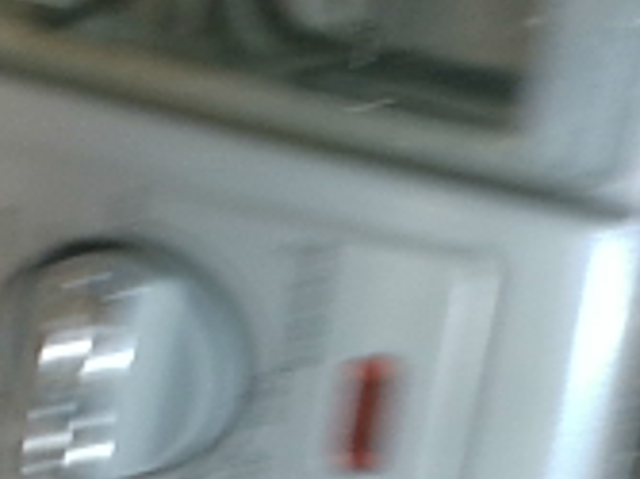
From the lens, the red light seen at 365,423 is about 18.1 centimeters away.
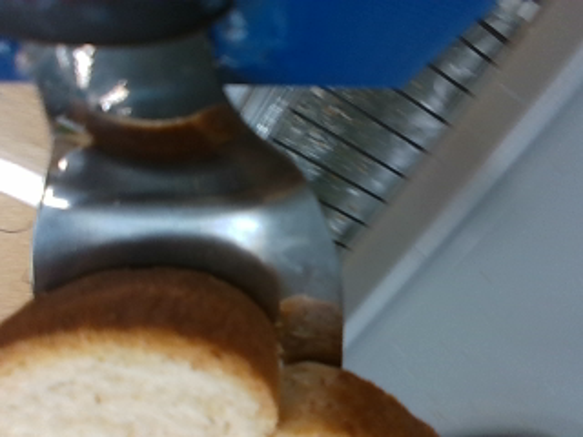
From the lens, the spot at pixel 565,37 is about 16.2 centimeters away.
